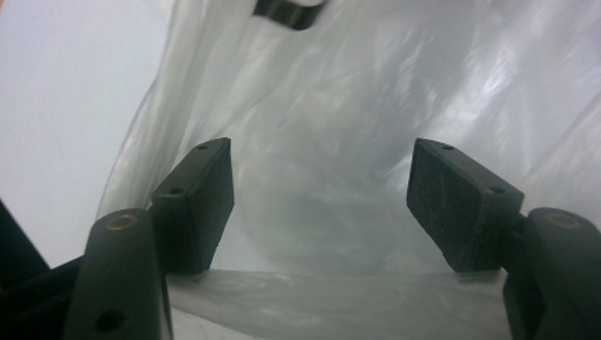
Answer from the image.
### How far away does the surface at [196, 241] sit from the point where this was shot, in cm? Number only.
7.8

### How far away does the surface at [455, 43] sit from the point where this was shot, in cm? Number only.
11.7

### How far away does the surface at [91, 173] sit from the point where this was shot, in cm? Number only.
18.5

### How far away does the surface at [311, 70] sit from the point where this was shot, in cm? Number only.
12.5

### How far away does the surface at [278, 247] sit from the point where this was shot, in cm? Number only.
12.7

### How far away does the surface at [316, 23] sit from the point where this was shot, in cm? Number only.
12.2

